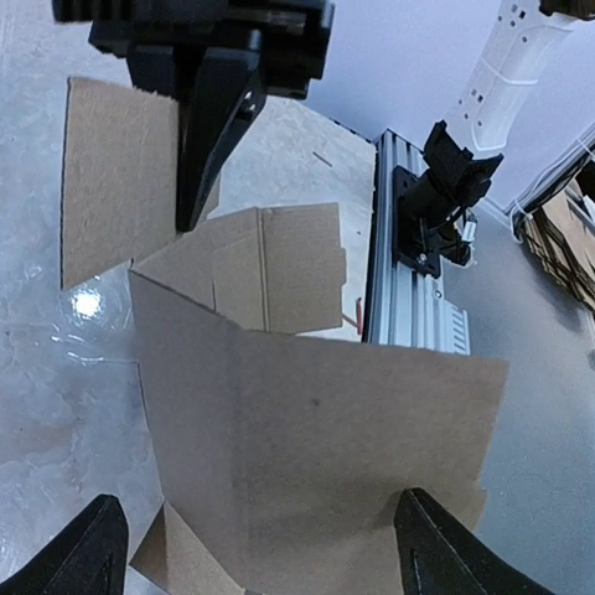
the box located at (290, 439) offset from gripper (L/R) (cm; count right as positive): +0.8
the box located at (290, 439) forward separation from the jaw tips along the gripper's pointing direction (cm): 1.4
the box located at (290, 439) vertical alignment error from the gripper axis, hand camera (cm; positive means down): -1.2
